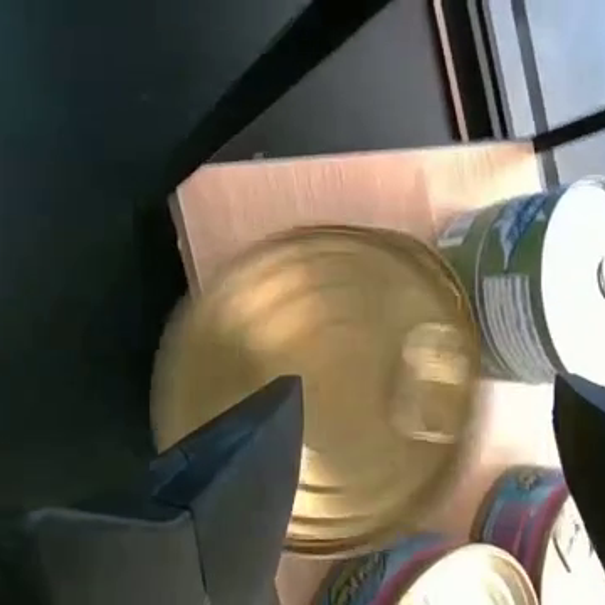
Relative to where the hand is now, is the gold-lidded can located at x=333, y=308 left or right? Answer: left
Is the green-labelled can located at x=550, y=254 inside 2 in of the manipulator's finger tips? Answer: No.
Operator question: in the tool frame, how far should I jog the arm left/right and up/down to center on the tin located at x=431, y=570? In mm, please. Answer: It's 6 mm to the right and 90 mm down in the gripper's frame.
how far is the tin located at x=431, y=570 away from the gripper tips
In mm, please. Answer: roughly 100 mm
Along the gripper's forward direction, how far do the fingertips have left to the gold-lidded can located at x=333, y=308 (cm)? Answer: Something like 7 cm.
